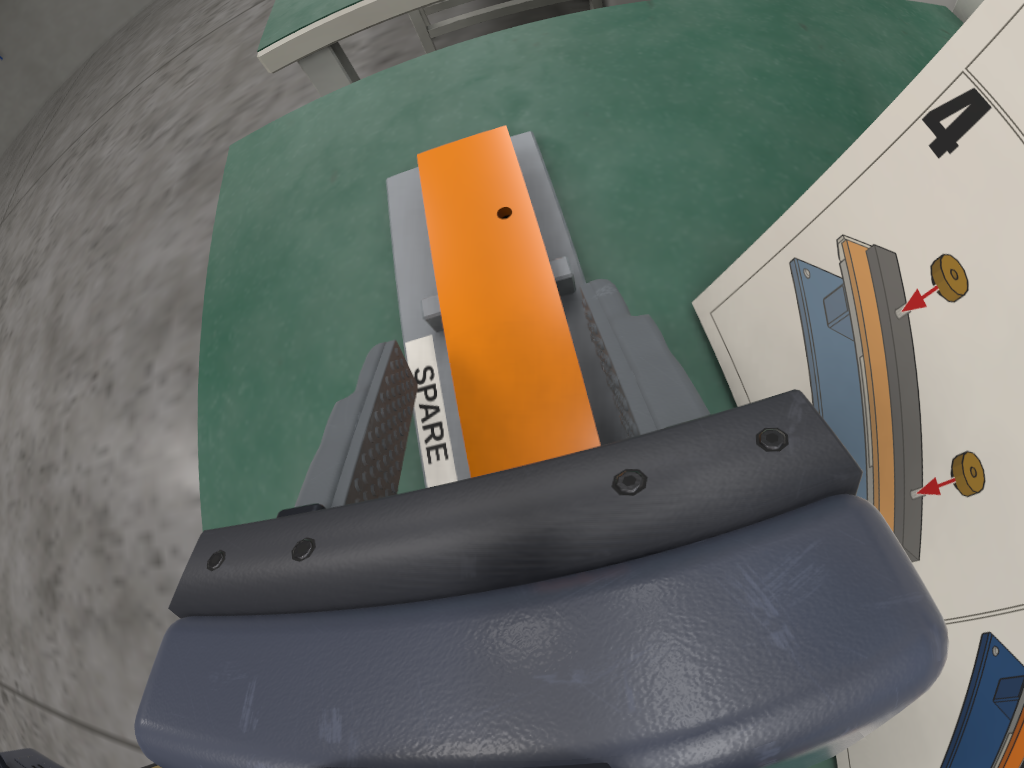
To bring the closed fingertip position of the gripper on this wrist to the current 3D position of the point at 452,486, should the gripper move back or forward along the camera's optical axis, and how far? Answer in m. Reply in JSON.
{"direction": "back", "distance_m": 0.085}

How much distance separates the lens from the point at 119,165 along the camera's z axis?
202.2 cm

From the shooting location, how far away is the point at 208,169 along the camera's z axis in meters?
1.68

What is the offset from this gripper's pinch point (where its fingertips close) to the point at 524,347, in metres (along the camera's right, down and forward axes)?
(0.010, 0.002, 0.019)

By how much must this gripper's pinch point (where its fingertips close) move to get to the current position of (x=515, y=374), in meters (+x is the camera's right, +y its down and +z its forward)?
(0.007, 0.012, 0.017)

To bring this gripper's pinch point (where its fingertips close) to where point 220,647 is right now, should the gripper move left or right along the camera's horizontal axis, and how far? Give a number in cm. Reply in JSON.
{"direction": "left", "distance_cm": 3.7}

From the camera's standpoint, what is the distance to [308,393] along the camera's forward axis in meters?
0.22

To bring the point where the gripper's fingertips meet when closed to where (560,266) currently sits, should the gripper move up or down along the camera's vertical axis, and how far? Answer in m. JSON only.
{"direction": "up", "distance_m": 0.032}

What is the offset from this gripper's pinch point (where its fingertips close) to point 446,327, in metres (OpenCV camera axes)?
(-0.019, -0.007, 0.028)

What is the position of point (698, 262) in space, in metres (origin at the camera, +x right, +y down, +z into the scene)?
(0.083, -0.054, 0.197)

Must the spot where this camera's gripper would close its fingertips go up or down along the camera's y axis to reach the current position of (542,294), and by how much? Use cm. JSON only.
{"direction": "up", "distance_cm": 1.9}

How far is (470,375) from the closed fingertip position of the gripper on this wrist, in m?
0.03

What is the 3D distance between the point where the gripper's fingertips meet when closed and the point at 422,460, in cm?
6.8

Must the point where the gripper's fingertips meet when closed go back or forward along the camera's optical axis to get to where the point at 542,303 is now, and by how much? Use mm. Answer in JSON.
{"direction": "forward", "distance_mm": 22}

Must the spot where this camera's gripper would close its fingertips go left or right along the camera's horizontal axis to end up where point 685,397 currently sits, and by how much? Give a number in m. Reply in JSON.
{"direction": "right", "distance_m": 0.040}

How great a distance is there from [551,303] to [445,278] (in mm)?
45

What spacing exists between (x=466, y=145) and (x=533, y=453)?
149mm

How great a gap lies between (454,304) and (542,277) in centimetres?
3.6

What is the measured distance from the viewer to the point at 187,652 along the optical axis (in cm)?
5.3

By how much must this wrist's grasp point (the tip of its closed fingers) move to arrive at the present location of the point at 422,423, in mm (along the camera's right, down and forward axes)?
(-32, 32, 42)
